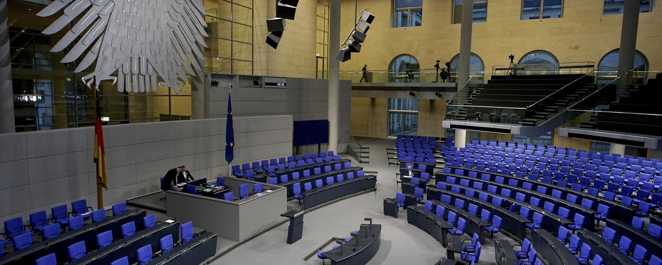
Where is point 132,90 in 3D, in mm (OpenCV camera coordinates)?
(-6982, -1464, 14750)

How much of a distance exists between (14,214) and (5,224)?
1765mm

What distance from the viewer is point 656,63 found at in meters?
23.0

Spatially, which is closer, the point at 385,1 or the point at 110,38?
the point at 110,38

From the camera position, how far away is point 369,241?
981 cm

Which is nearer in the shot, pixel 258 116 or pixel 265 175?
pixel 265 175

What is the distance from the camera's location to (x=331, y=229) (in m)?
12.0

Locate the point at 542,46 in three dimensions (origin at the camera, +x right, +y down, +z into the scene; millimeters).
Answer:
(13064, -5313, 25844)

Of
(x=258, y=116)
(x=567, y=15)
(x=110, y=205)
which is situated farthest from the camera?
(x=567, y=15)

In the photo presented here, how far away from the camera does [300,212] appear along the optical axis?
11.0 meters

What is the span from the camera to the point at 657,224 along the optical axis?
33.2ft

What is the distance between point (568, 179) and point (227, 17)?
55.5 ft

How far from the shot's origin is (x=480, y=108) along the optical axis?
1988 centimetres

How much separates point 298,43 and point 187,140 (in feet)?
33.9

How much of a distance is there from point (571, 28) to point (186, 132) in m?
22.7

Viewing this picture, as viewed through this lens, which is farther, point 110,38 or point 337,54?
point 337,54

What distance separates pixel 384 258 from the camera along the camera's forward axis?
10086 millimetres

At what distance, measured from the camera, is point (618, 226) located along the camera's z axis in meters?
10.0

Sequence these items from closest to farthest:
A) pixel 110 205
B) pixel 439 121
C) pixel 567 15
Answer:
1. pixel 110 205
2. pixel 567 15
3. pixel 439 121

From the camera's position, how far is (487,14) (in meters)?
27.2

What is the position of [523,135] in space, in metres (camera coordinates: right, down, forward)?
(8.34, 0.11, 18.16)

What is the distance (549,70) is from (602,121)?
9815 millimetres

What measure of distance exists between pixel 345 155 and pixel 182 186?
12.6 meters
